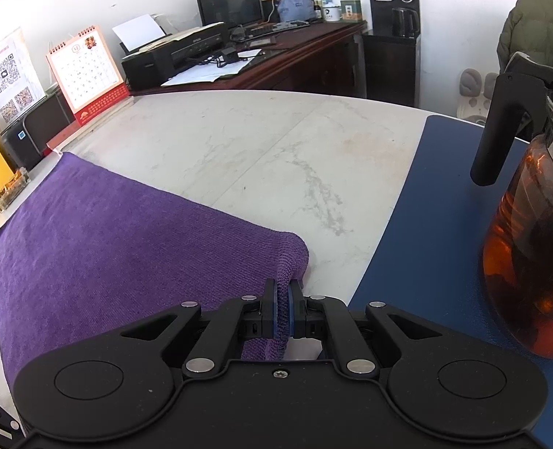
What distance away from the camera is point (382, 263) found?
6.86 inches

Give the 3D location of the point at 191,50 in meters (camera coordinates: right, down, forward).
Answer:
(-0.299, -0.604, 0.779)

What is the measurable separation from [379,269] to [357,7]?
5.291 ft

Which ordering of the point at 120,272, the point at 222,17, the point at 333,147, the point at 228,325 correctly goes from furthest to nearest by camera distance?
1. the point at 222,17
2. the point at 333,147
3. the point at 120,272
4. the point at 228,325

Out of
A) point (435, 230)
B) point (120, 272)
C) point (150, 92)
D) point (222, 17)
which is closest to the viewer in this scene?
point (435, 230)

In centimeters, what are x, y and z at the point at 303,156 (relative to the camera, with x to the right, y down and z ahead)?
(2.8, -7.0, 27.5)

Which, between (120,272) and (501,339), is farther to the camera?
(120,272)

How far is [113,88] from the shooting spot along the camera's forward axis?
559 mm

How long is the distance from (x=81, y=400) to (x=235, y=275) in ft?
0.51

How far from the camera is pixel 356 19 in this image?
1175mm

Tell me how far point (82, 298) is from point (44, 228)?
0.21 m

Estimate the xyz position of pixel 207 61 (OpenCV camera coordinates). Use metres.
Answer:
(-0.239, -0.557, 0.798)

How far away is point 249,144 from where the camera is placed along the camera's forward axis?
313mm

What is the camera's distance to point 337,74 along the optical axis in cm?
130.4

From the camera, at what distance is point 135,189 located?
301 mm

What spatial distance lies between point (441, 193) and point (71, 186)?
52.1 centimetres

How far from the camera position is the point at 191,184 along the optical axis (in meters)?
0.28

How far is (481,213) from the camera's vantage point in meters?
0.18

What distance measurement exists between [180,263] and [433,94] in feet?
5.68

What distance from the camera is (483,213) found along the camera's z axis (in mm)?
179

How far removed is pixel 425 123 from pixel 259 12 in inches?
61.92

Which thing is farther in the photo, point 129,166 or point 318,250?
point 129,166

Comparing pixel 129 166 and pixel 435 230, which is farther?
pixel 129 166
